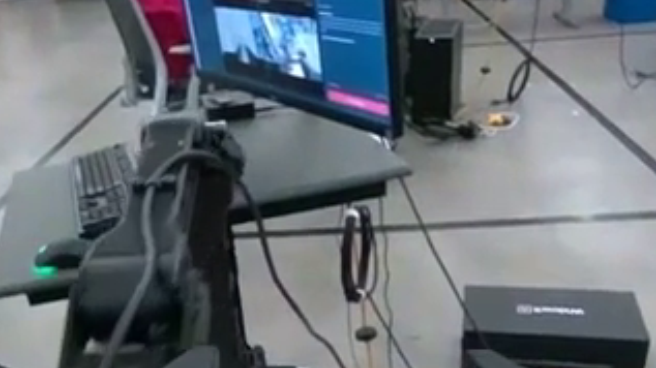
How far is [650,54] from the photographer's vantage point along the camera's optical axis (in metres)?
5.627

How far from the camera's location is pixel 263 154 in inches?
54.16

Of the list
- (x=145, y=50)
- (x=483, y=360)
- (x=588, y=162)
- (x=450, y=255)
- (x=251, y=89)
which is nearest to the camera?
(x=483, y=360)

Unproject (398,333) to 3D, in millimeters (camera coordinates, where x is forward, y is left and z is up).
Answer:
(2445, -256, -556)

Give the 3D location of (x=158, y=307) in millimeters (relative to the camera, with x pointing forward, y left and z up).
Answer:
(387, 102, -73)

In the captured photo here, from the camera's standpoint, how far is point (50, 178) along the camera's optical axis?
1.490m

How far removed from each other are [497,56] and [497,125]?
1496 millimetres

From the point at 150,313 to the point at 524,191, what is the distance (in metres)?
3.322

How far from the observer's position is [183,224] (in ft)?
1.475

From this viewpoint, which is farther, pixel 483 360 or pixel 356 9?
pixel 356 9

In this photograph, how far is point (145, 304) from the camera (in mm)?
384

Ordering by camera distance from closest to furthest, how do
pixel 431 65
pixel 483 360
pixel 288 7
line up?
1. pixel 483 360
2. pixel 288 7
3. pixel 431 65

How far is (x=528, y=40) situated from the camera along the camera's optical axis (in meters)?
6.162

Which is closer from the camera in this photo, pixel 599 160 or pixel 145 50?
pixel 145 50

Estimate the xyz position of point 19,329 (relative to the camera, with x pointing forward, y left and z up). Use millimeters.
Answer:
(2501, 1220, -573)

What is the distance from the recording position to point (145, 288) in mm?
386

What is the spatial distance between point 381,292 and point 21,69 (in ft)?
14.111

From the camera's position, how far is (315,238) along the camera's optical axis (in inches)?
122.56

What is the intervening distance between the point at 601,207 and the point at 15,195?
2736 mm

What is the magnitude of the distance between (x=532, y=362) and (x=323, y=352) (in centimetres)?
68.6

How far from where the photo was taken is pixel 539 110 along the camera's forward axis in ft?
15.244

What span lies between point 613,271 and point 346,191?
1.938 metres

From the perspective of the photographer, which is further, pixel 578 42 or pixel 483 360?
pixel 578 42
